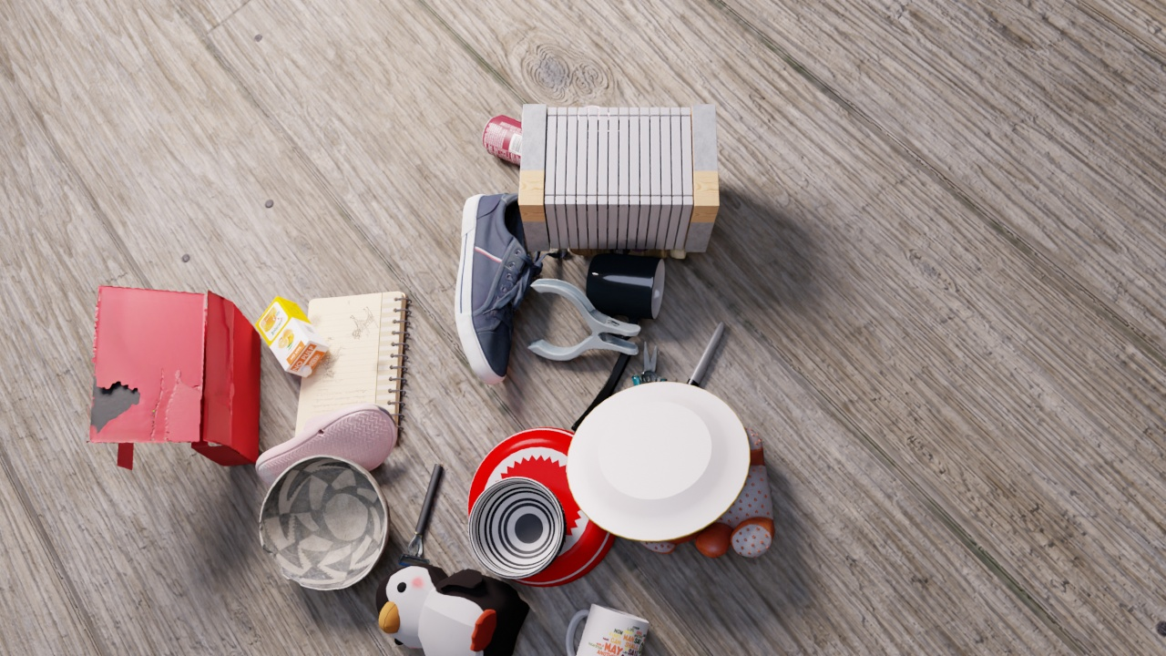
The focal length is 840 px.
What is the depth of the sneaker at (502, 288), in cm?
118.7
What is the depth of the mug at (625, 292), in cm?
116.0
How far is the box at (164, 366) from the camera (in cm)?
112.3
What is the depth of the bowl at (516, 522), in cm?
103.6
